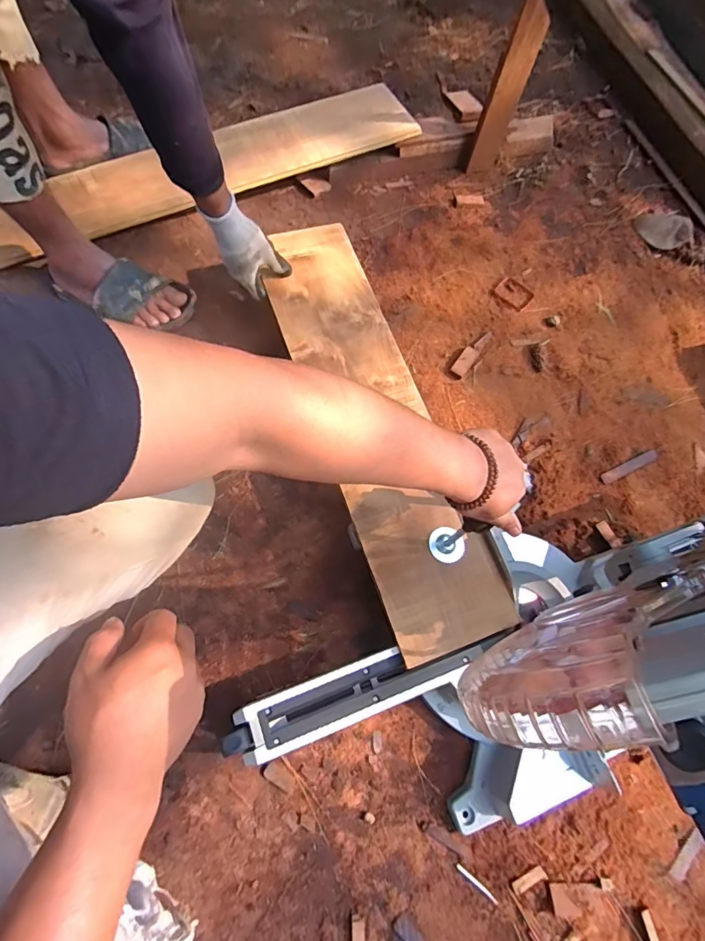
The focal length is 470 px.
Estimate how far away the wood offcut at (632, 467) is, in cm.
83.0
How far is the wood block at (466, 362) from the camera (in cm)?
87.2
